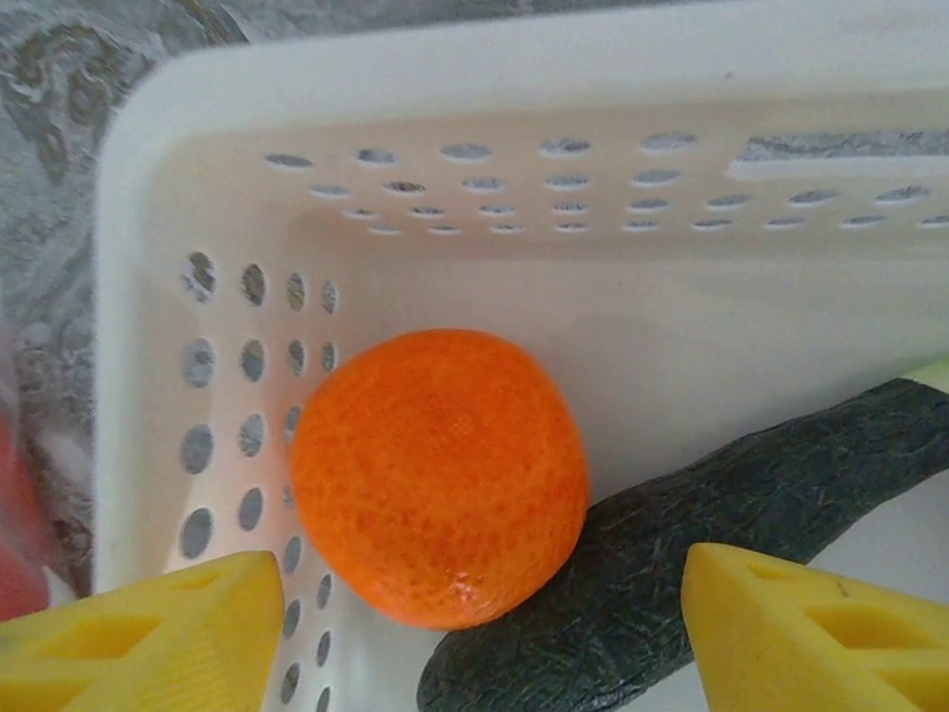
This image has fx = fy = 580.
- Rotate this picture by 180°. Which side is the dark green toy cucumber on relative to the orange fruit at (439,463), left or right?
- left
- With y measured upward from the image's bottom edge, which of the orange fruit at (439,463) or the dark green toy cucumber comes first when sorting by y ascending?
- the dark green toy cucumber
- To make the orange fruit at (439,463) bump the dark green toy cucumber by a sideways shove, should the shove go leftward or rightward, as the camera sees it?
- rightward
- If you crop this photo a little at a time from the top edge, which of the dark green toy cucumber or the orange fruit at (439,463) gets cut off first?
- the orange fruit
